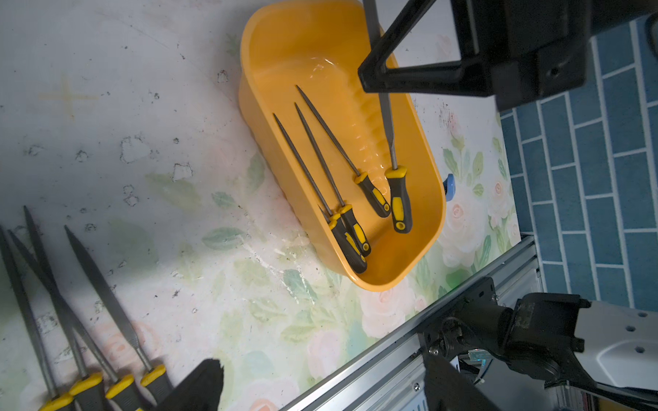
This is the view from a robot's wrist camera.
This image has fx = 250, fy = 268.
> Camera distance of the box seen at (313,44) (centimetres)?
26.3 centimetres
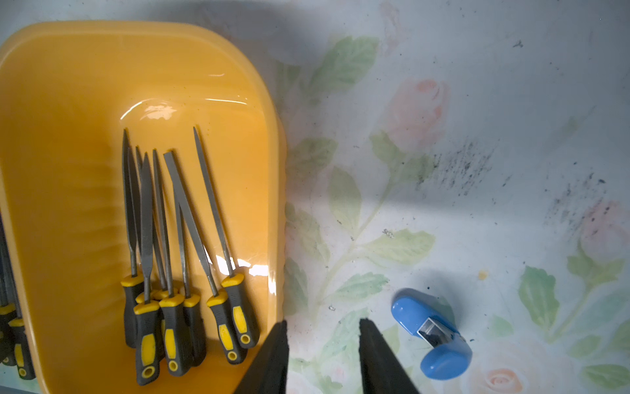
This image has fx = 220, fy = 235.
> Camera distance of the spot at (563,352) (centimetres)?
18.0 centimetres
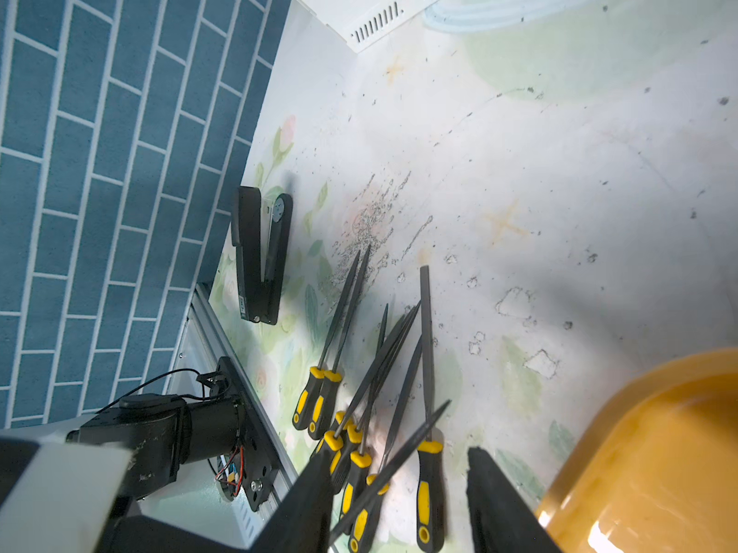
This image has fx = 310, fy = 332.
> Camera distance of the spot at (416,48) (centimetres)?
27.3 centimetres
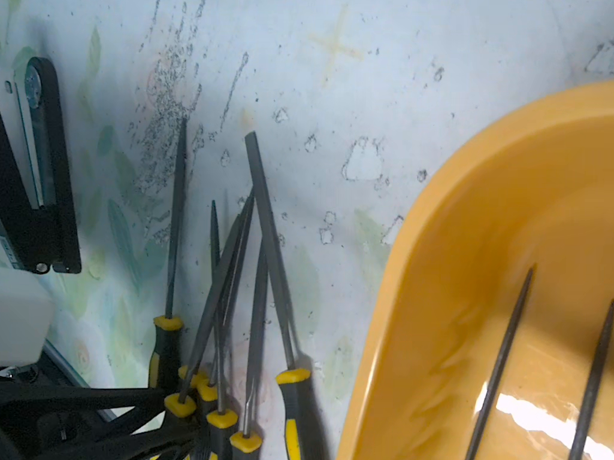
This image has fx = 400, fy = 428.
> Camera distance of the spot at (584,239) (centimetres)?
11.5 centimetres
